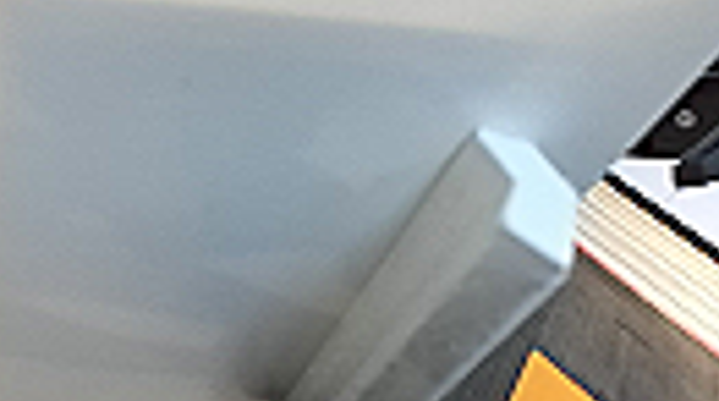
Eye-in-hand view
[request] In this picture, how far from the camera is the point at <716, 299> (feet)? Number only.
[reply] 9.3
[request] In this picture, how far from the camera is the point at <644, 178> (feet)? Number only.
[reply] 11.5
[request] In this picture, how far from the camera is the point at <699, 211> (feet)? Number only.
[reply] 10.8
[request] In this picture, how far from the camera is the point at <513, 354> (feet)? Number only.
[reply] 5.9
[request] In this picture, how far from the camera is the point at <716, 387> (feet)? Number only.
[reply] 7.1
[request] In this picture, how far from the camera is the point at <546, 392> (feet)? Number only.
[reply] 5.5
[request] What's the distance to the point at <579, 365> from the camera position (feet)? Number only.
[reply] 6.2
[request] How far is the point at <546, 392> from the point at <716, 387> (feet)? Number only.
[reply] 3.4
